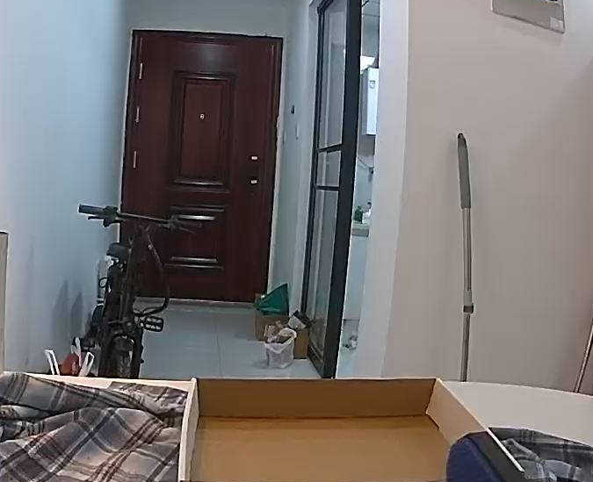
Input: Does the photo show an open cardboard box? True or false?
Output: true
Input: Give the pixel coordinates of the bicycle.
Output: (129,301)
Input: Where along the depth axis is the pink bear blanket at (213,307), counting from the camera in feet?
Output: can't see any pink bear blanket
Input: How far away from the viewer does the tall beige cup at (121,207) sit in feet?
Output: no tall beige cup in view
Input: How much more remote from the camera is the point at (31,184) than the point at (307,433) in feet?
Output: 4.5
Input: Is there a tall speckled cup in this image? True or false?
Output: false
